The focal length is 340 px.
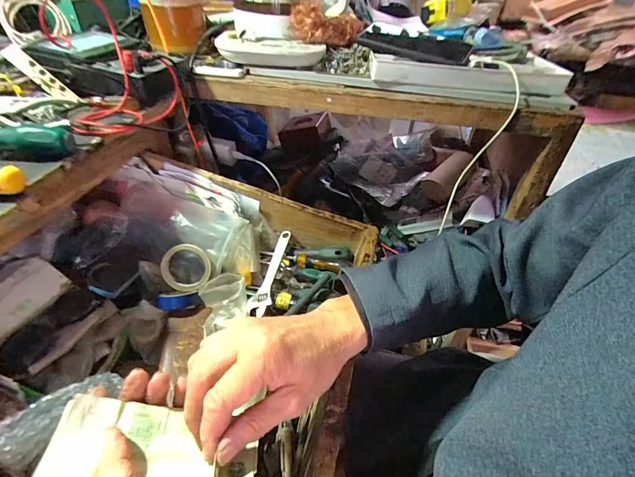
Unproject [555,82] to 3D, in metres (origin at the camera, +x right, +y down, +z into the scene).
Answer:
(0.324, -0.213, 0.470)

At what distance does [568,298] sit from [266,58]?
479 mm

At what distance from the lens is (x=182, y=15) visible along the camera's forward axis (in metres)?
0.540

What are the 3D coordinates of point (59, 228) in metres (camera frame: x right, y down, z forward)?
(-0.302, -0.011, 0.402)

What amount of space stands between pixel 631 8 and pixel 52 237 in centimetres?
278.2

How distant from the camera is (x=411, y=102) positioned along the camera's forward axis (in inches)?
19.19

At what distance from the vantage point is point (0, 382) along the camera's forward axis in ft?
1.019

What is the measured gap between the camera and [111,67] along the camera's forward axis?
0.428 m

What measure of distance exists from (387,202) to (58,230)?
0.613m

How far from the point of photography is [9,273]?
370mm

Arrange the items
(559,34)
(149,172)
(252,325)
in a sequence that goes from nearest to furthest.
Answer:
(252,325) < (149,172) < (559,34)

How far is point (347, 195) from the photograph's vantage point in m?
0.840

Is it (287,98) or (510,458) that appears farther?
(287,98)

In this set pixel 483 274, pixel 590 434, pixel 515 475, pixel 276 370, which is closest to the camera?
pixel 590 434

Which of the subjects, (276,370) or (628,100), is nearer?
(276,370)

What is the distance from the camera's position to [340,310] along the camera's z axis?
31.8 centimetres

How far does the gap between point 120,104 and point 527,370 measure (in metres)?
0.493

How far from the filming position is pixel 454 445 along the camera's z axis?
0.222m

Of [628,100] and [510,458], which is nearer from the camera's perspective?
[510,458]

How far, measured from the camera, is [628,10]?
1.878m

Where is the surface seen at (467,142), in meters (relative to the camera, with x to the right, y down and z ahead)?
(0.367, -0.235, 0.842)

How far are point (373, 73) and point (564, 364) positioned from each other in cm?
42.3

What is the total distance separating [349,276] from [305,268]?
0.175 meters
